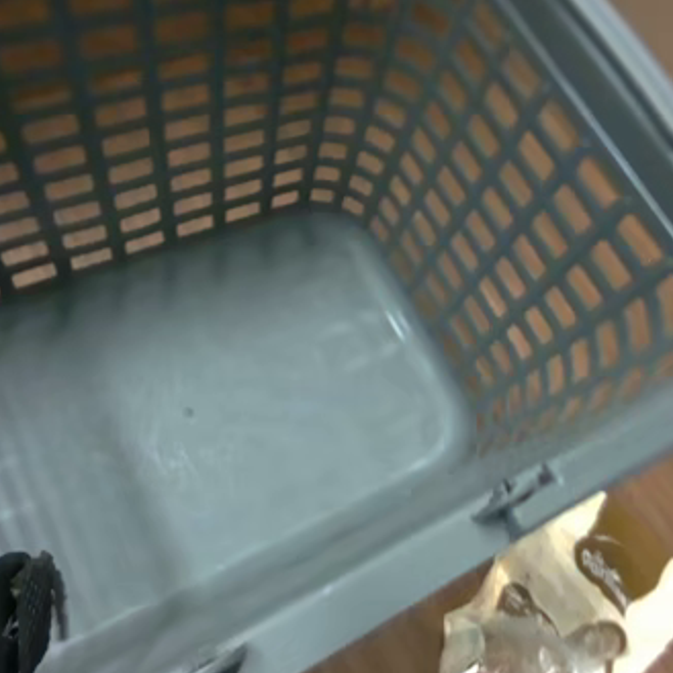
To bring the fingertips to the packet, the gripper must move 136 mm right, 267 mm down and 247 mm forward.
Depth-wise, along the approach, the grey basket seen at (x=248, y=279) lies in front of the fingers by 384 mm.
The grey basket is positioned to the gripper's left.
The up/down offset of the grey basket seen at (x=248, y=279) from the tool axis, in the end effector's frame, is 91 mm down.
